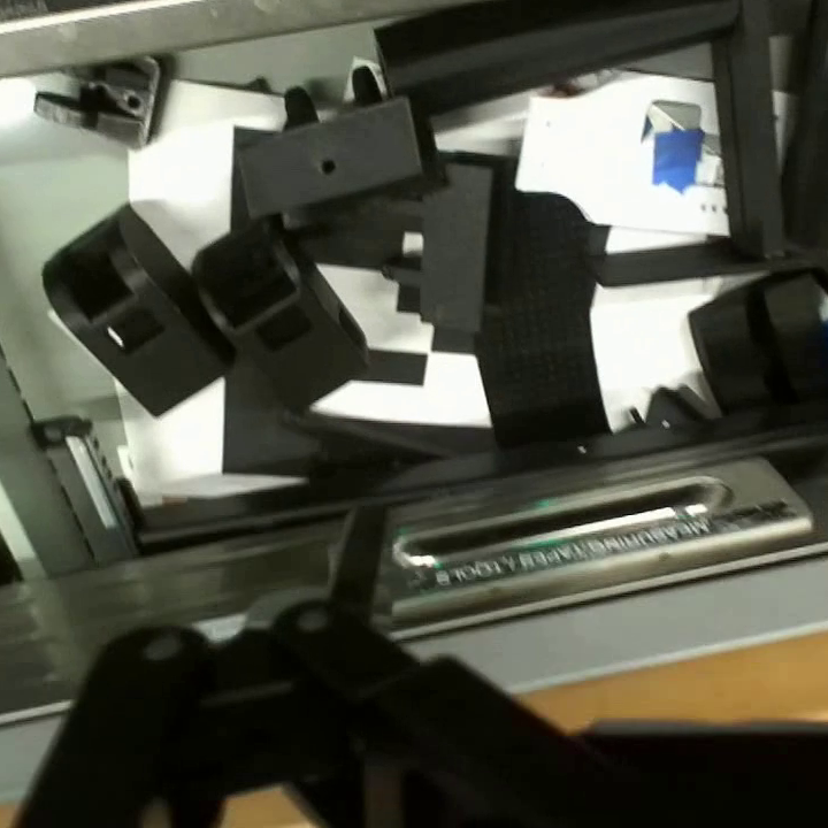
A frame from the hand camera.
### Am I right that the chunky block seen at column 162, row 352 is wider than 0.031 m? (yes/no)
yes

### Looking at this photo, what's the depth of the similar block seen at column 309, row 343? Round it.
about 0.39 m

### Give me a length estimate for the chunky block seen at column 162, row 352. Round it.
about 0.09 m

